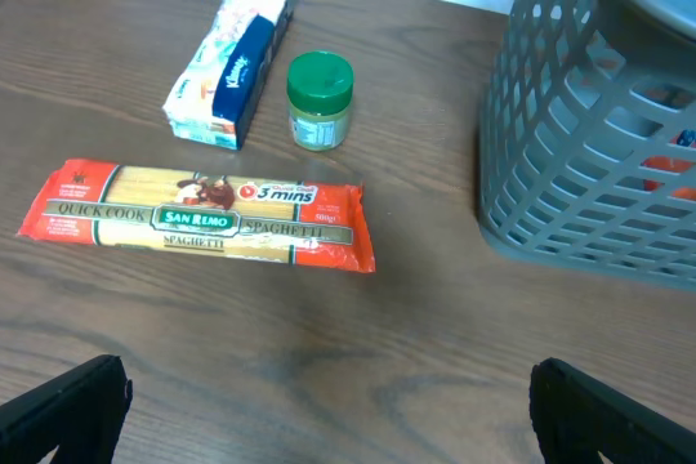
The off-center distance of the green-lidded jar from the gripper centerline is 8 millimetres to the left.
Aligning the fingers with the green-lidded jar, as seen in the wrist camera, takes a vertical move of 30 millimetres up.
